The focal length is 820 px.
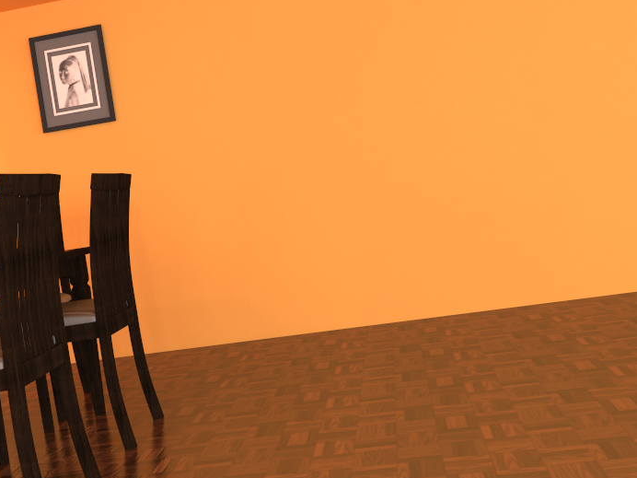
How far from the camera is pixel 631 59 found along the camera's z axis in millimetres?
3555

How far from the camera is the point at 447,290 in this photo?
370cm

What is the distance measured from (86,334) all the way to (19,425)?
0.59 metres

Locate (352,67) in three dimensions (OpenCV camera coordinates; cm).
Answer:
(15, -77, 365)

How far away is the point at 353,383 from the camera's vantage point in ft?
8.99

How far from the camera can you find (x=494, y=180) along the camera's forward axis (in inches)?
143

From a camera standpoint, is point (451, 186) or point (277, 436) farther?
point (451, 186)

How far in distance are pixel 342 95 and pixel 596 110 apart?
1.09 metres

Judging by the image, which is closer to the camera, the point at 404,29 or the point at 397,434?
the point at 397,434

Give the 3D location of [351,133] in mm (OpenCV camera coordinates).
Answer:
(146, -477, 3675)

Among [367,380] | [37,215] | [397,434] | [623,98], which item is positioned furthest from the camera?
[623,98]

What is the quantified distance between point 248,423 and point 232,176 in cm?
155

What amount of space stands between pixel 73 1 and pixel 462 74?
1.83 m

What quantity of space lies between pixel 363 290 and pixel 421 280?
0.86 feet

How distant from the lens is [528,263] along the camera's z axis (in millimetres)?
3660

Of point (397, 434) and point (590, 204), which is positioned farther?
point (590, 204)

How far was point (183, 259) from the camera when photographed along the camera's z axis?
3.79m

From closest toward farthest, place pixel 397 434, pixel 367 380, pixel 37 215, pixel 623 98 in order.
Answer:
pixel 37 215 < pixel 397 434 < pixel 367 380 < pixel 623 98

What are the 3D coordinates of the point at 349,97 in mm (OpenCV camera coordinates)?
(138, -638, 3663)

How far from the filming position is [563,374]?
2502 millimetres

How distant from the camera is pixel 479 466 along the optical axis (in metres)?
1.86

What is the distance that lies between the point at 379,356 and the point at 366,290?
0.68m

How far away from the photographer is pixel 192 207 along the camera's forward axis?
3763 mm
